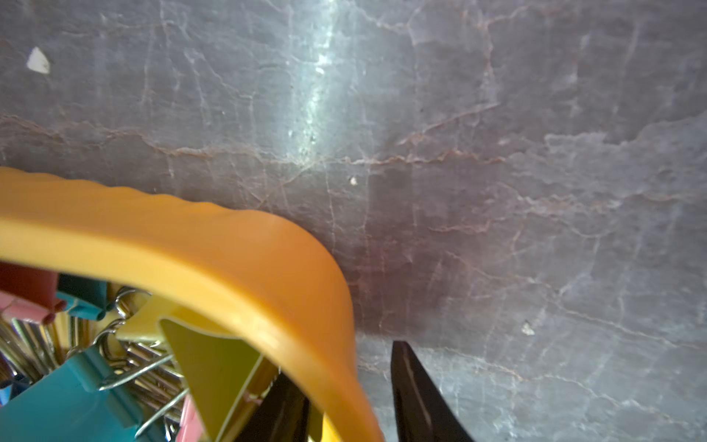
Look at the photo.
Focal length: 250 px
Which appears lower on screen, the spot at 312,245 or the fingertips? the fingertips
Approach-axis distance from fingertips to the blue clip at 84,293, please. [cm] 1.5 centimetres
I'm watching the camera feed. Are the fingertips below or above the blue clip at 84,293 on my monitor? below
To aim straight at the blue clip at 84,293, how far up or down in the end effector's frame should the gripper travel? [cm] 1.6 centimetres up
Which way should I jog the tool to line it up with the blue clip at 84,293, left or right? left
